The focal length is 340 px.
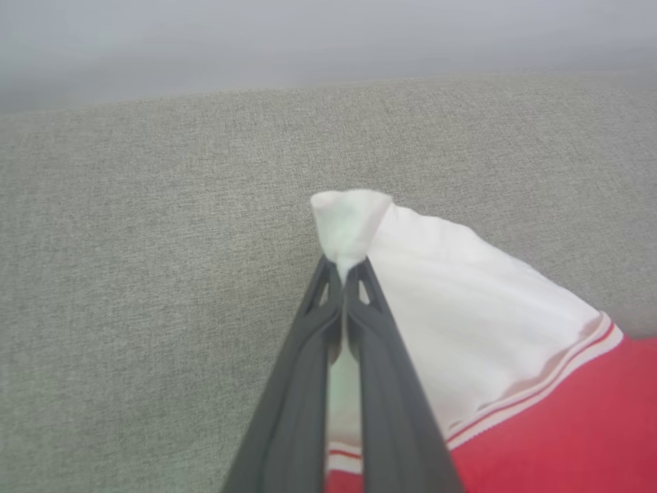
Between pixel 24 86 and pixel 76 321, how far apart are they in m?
0.343

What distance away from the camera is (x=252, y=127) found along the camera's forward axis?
0.744ft

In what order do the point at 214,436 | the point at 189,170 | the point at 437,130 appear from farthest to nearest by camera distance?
the point at 437,130 > the point at 189,170 > the point at 214,436

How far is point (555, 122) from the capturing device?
0.805ft

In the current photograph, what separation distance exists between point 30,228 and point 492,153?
0.944ft

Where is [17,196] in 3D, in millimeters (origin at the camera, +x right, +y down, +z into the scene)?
(-177, -29, 199)

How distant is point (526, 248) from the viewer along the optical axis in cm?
19.9

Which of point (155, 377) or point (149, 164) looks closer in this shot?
point (155, 377)

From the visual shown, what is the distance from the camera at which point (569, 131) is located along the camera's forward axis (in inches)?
9.51

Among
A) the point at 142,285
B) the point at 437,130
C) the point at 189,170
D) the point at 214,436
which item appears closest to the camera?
the point at 214,436

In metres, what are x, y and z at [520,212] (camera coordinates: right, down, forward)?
(0.126, -0.022, 0.208)

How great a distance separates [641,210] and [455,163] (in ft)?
0.471

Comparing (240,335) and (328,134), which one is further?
(328,134)

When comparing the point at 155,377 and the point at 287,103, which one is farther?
the point at 287,103

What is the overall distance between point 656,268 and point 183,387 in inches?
11.64

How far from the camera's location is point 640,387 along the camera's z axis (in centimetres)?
17.3

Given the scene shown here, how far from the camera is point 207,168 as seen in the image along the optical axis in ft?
0.693

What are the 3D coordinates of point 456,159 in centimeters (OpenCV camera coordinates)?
(8.9, -6.1, 22.3)

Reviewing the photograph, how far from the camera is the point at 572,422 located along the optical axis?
16.5 centimetres

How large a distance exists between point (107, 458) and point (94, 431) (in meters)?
0.013

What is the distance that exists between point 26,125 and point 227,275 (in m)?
0.170

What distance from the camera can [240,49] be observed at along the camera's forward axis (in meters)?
0.360

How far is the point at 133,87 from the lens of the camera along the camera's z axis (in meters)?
0.380
